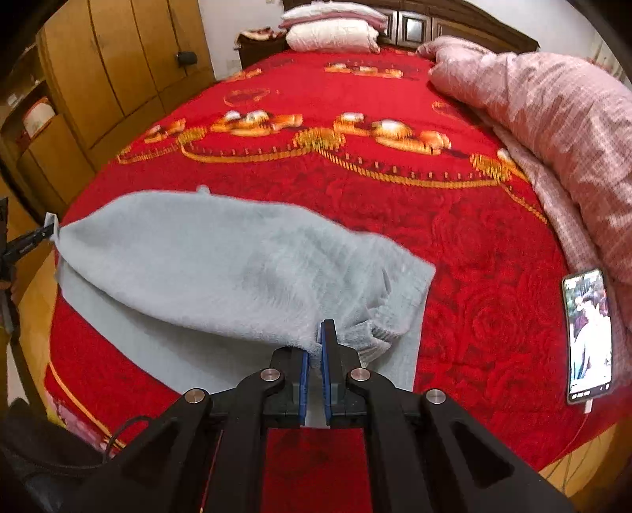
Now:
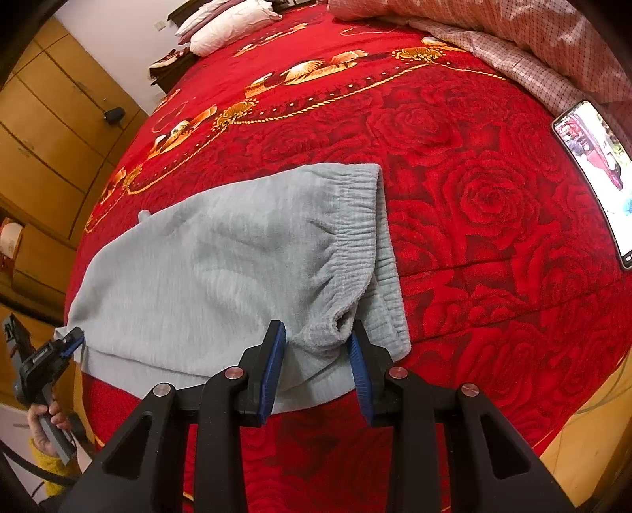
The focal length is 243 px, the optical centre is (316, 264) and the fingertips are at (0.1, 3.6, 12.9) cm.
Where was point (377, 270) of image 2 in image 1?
[404, 343]
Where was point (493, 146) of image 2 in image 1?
[513, 283]
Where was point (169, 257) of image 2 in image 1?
[229, 243]
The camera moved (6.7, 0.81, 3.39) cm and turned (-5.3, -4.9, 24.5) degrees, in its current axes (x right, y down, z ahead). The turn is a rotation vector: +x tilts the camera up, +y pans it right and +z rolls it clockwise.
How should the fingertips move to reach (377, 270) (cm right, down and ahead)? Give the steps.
Match in image 1: (404, 343)
Lens distortion: too large to triangulate
Depth ≈ 13.7 cm
Right of the camera = (x − centre x) × depth / focal length = (377 − 316) × 13.7 / 243 = 3.4 cm
Down from the camera = (y − centre y) × depth / focal length = (270 − 264) × 13.7 / 243 = 0.3 cm
Offset = (right, down, depth) − fingertips = (3.4, 0.3, 13.7) − (0.1, 3.6, 12.9) = (3.3, -3.3, 0.8) cm
Between the fingers? no
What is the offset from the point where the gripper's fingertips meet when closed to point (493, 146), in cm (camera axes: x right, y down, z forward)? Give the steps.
Match in image 1: (513, 283)
Lens distortion: too large to triangulate
Depth ≈ 14.3 cm
Right of the camera ≈ 14.7 cm
Down from the camera ≈ -9.8 cm
Offset = (right, down, depth) − fingertips = (14.7, -9.8, 14.3) − (0.1, 3.6, 12.9) = (14.6, -13.4, 1.4) cm
Between the fingers? no
